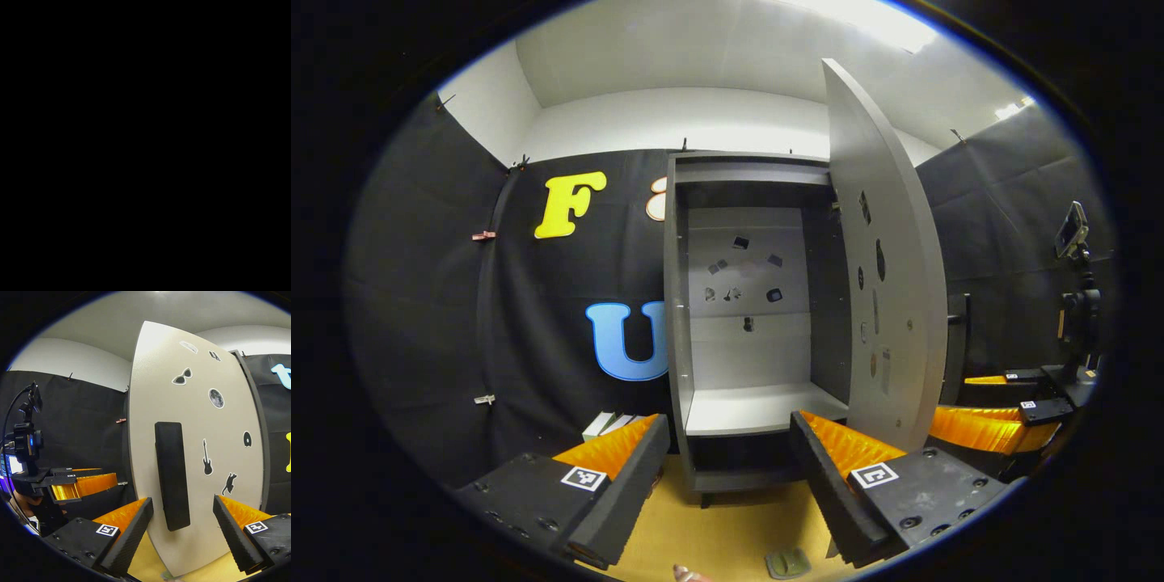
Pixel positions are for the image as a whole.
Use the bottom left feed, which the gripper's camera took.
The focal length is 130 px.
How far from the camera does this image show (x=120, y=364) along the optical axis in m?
2.07

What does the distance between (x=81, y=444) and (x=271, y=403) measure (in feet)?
5.50

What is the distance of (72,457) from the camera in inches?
46.02

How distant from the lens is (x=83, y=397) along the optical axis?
132.7 cm

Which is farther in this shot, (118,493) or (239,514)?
(118,493)

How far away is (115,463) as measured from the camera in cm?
128.9

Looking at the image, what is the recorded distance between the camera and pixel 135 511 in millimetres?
109

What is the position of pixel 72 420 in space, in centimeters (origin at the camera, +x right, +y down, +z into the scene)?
(-79.7, -18.7, 123.4)

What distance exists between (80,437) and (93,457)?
0.883 feet

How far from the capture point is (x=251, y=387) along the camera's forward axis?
0.27 m

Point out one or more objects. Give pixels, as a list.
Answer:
- cabinet door (198, 453)

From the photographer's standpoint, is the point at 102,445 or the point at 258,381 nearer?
the point at 258,381

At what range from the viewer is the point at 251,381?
27.0 centimetres

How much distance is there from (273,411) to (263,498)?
0.69 m

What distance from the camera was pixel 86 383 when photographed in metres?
1.37

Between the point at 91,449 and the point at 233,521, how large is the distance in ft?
4.34

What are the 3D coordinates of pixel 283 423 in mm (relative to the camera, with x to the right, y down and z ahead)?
(850, -107, 458)
